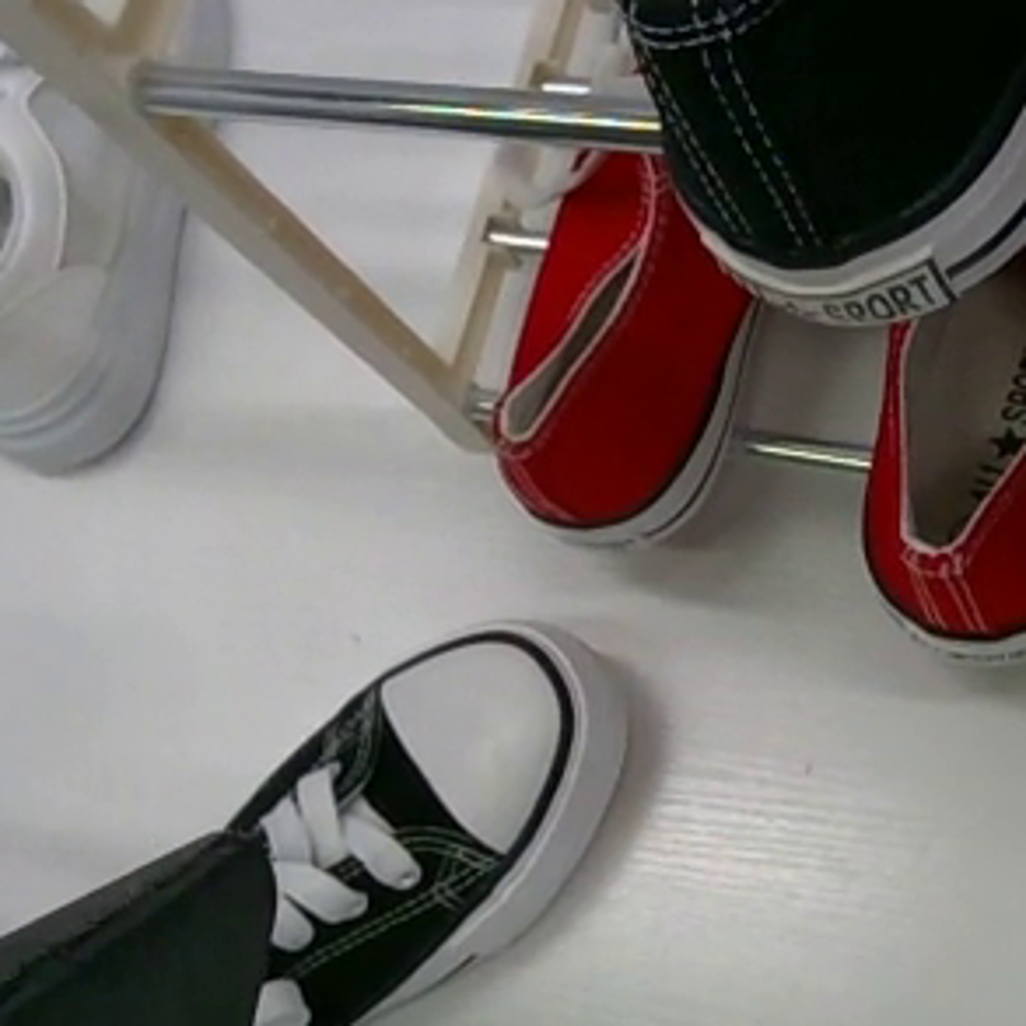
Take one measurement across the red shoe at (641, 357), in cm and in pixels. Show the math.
Real span ~ 6.0 cm
Edges: (527, 323), (735, 385)
Apparent span = sqrt((735 - 527)**2 + (385 - 323)**2) = 217 px
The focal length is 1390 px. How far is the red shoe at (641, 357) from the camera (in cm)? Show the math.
Depth = focal length * real span / apparent span = 1390 * 6.0 / 217 = 38.4 cm
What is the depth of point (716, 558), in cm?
43.1
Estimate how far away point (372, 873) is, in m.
0.38
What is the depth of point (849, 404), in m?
0.43
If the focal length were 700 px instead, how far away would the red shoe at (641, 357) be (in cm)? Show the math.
Depth = focal length * real span / apparent span = 700 * 6.0 / 217 = 19.4 cm
